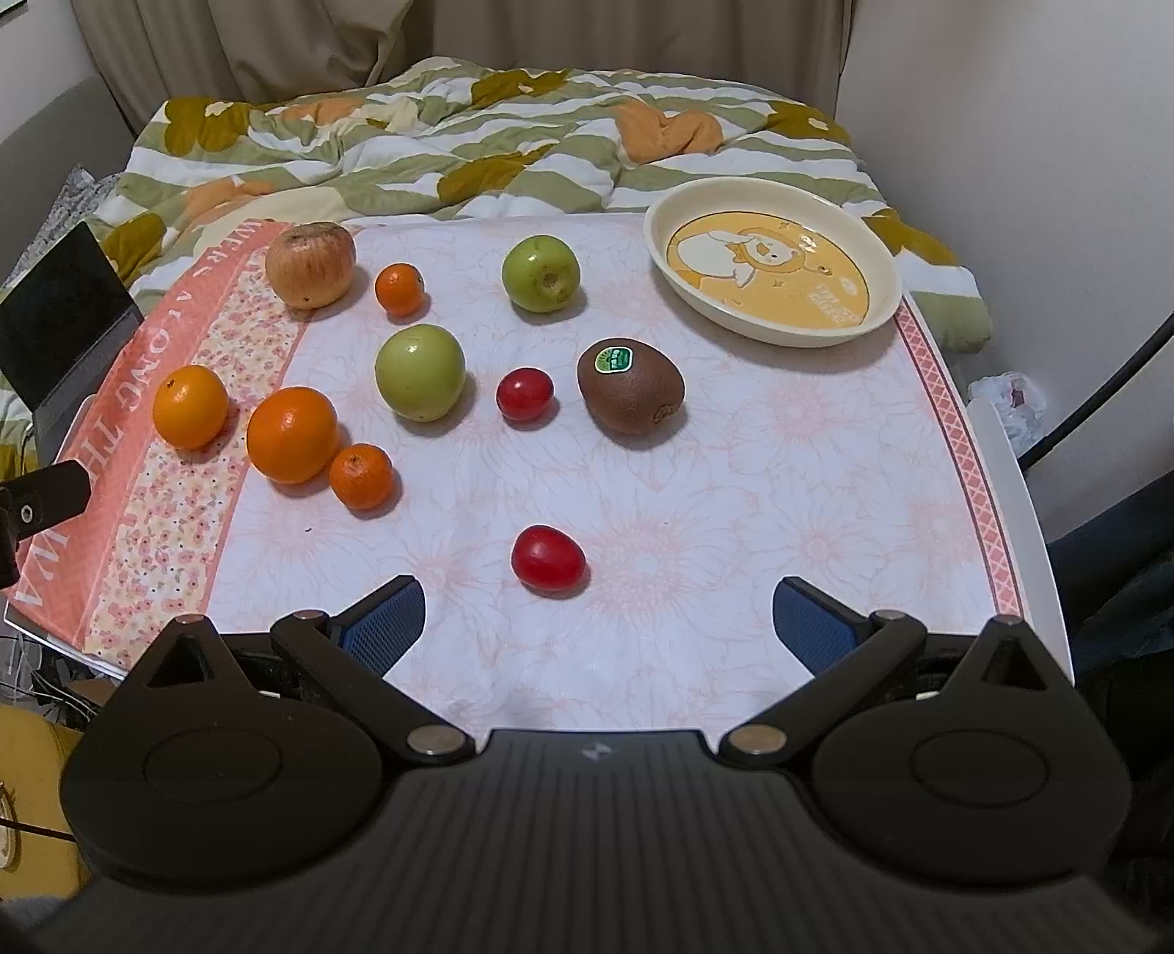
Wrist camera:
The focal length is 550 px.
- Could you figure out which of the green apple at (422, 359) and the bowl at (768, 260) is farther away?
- The bowl.
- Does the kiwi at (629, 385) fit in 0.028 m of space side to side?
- No.
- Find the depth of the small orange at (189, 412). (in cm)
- 28 cm.
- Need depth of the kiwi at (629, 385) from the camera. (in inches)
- 11 in.
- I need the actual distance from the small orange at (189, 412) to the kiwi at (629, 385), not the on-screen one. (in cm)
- 28 cm.
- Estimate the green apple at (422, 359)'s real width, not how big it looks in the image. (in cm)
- 5 cm.
